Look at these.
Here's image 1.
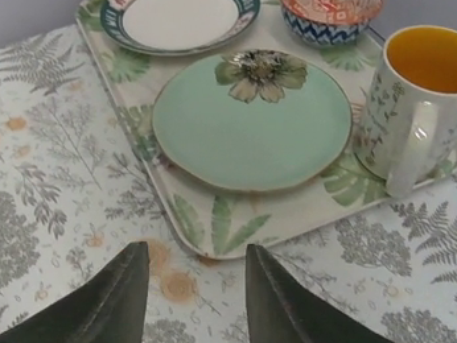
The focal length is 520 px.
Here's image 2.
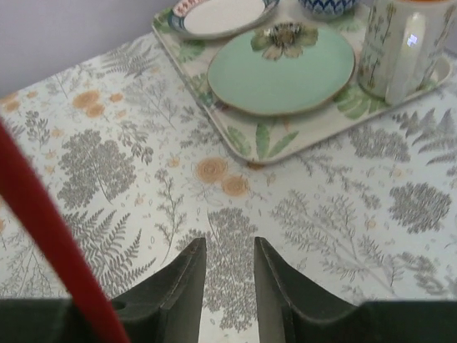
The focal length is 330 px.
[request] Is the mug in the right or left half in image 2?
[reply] right
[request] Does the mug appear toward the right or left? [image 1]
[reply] right
